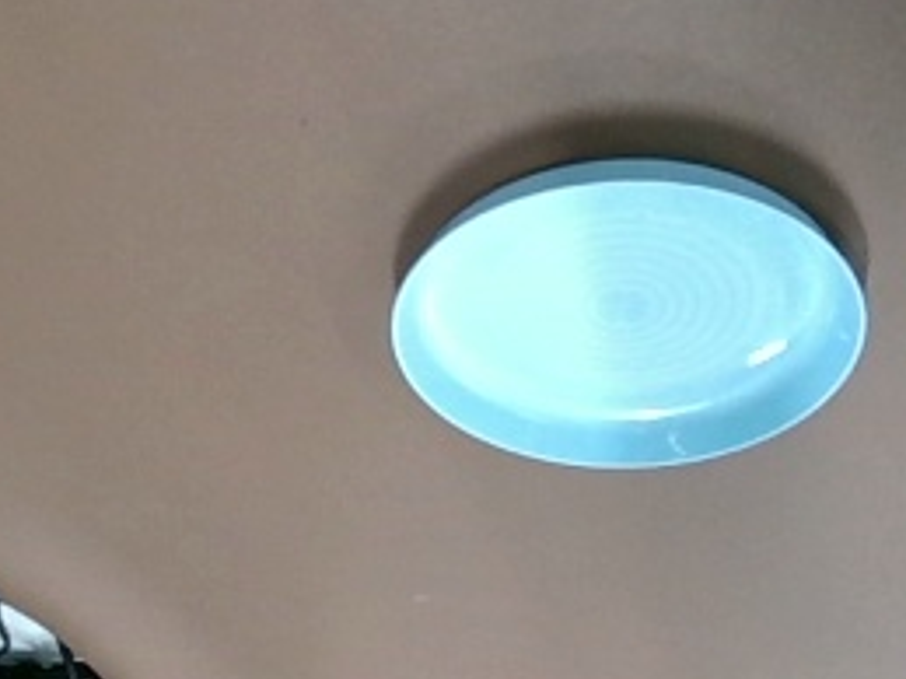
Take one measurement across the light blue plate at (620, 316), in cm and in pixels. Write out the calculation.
Real span ≈ 18.4 cm
Opposite edges: (397, 313), (865, 313)
Apparent span = 865 - 397 = 468 px
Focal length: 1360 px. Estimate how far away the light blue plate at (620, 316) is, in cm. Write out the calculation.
Depth = focal length * real span / apparent span = 1360 * 18.4 / 468 = 53.5 cm
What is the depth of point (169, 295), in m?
0.57
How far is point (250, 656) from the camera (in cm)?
90.4
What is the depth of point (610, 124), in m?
0.47
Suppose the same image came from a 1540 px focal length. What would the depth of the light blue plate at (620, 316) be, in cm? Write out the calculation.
Depth = focal length * real span / apparent span = 1540 * 18.4 / 468 = 60.5 cm
